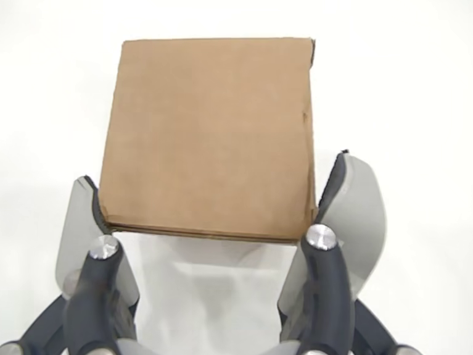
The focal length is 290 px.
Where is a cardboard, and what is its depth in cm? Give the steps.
Position in the image: (210, 141)
Edge pixels: (106, 140), (312, 140)
Size in pixels = 312 - 106 = 206 px
True size ≈ 7.9 cm
Depth = focal length · true size / size in pixels = 290 · 7.9 / 206 = 11.1 cm
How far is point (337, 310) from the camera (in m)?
0.070
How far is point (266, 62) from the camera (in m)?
0.117
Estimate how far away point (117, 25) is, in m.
0.242
